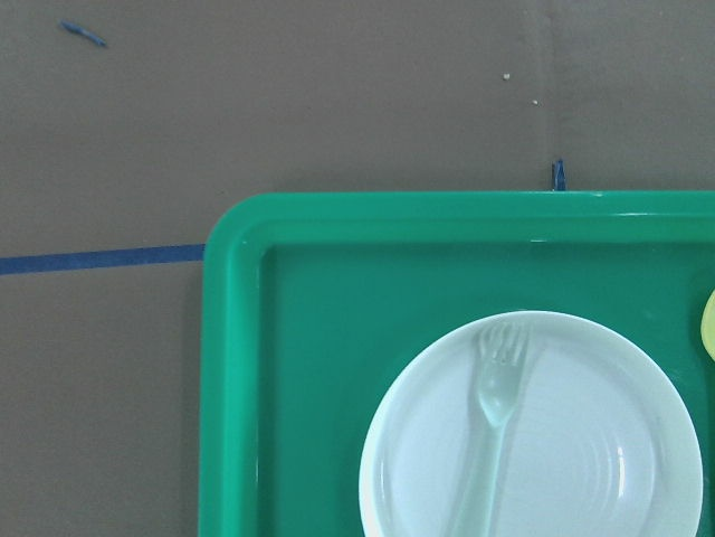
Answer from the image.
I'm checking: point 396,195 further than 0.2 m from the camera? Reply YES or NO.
YES
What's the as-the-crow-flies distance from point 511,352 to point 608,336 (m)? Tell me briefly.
Approximately 0.054 m.
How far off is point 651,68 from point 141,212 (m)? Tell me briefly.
Approximately 0.319 m.
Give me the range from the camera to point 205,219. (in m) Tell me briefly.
Looks like 0.305 m.
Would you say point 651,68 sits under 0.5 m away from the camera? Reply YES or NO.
YES
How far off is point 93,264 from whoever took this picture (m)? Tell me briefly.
About 0.303 m.
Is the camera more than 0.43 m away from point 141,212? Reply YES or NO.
NO
